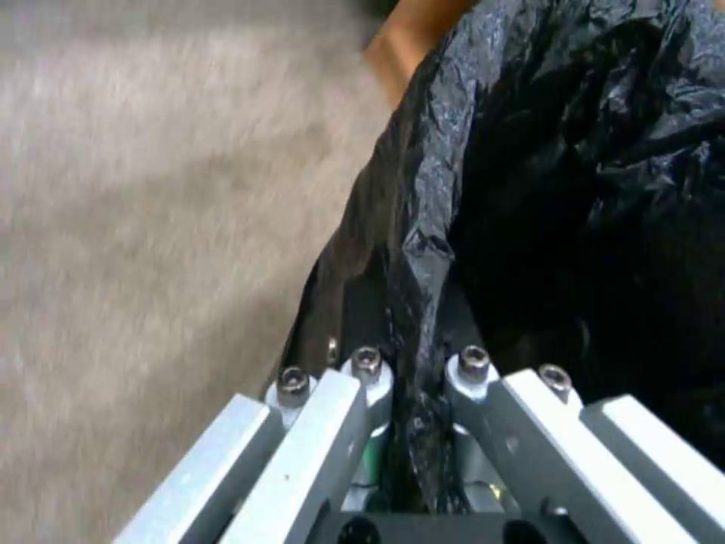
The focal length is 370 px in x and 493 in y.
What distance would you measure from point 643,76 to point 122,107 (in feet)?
1.48

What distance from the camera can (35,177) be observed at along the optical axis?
32.3 centimetres

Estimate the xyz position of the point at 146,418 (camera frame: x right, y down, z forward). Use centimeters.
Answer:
(-19.1, 9.8, 32.4)

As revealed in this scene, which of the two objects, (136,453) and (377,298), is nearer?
(377,298)

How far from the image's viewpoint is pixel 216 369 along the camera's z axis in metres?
0.38

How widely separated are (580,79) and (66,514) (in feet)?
1.29

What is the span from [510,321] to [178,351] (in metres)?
0.30

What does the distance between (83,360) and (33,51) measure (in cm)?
23.5

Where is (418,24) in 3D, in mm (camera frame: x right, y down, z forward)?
(113, -372, 740)

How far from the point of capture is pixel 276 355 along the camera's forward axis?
42.4cm

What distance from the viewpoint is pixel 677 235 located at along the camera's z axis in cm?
18.2

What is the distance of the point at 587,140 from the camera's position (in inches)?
7.12

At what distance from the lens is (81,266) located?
326 millimetres

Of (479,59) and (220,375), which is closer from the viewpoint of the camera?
(479,59)

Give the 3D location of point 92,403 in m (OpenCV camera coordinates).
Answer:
(-0.224, 0.083, 0.303)

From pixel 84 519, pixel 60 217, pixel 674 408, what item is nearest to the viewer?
pixel 674 408

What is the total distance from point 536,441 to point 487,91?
0.09 meters

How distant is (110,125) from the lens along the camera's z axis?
0.38 m

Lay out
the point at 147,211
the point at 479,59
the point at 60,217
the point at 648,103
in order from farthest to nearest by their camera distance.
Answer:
the point at 147,211 → the point at 60,217 → the point at 648,103 → the point at 479,59

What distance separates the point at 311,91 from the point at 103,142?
321mm

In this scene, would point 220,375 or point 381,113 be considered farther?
point 381,113

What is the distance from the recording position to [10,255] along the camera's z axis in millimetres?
297

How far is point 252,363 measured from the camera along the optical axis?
1.323 feet
